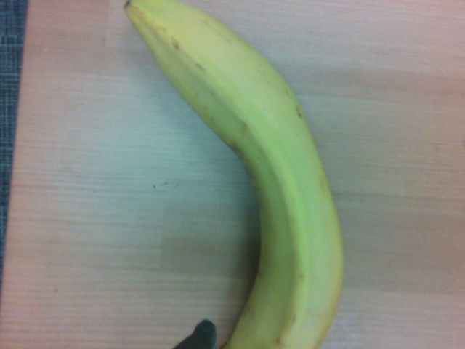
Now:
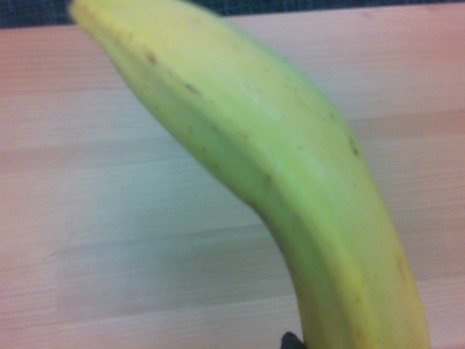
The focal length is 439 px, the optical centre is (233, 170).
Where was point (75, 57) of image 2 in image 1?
out of view
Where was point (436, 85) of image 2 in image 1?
out of view
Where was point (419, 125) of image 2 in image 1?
out of view
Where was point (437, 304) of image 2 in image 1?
out of view
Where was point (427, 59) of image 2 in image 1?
out of view
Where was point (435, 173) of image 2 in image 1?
out of view
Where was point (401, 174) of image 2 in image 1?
out of view
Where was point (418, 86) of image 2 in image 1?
out of view
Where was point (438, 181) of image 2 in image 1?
out of view
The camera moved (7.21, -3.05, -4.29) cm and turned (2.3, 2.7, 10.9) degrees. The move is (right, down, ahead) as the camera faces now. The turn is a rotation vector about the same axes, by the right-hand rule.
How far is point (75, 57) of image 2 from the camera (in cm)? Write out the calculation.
In image 1: out of view, so can't triangulate
Depth ≈ 25.6 cm
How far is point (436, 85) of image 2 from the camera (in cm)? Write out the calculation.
In image 1: out of view, so can't triangulate
Depth ≈ 26.8 cm
